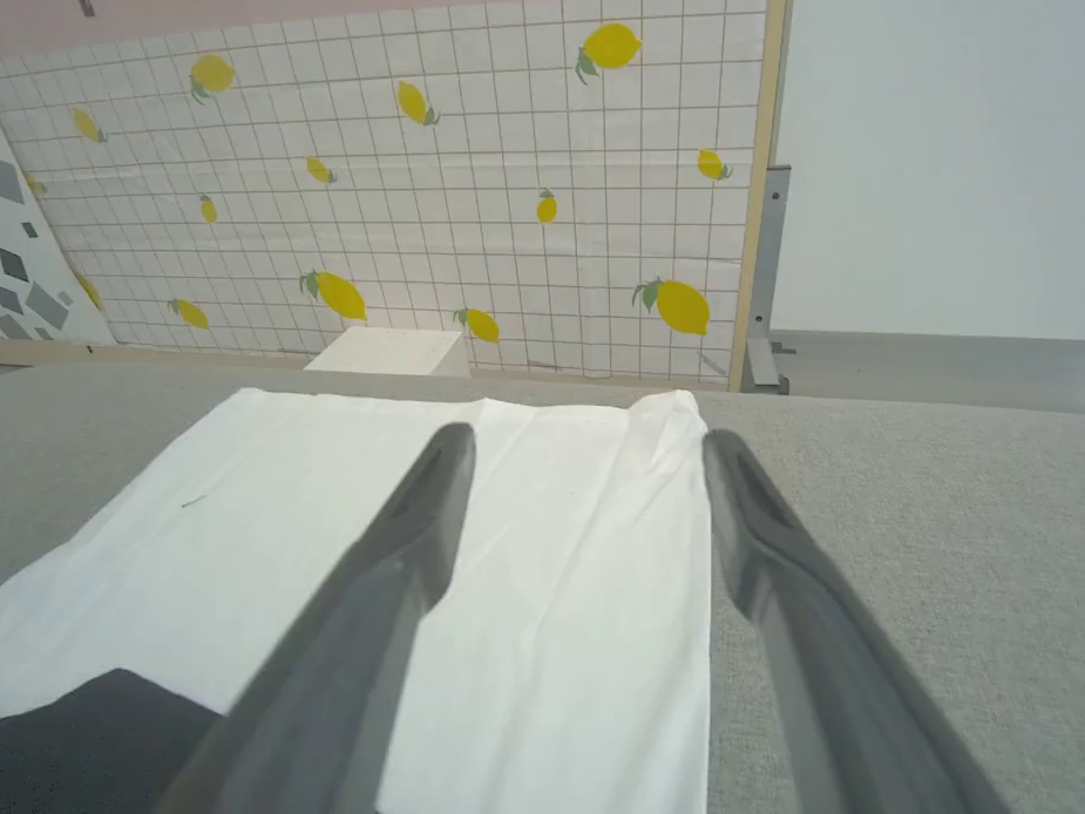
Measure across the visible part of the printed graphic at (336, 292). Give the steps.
True size ≈ 11.6 cm
Edges: (308, 273), (366, 314)
Size in the image = √((366 − 308)² + (314 − 273)²) = 71 px
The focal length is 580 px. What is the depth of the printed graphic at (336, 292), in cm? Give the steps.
Distance from the camera = focal length × true size / size in the image = 580 × 11.6 / 71 = 94.8 cm
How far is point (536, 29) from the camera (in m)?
0.68
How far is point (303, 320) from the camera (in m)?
1.01
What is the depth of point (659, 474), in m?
0.32
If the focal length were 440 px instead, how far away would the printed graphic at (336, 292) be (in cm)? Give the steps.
Distance from the camera = focal length × true size / size in the image = 440 × 11.6 / 71 = 71.9 cm
